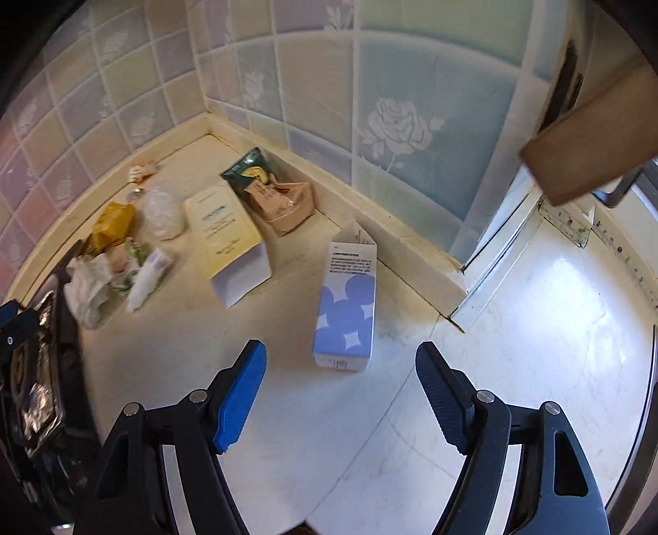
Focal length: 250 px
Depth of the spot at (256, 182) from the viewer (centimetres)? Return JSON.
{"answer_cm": 21.1}
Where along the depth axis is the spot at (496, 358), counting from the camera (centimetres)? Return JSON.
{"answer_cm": 17.1}
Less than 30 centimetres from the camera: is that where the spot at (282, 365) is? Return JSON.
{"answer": true}
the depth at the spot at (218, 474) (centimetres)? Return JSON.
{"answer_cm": 4.6}
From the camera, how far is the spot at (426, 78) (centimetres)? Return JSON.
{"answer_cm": 8.7}
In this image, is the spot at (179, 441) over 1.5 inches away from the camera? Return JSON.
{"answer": true}
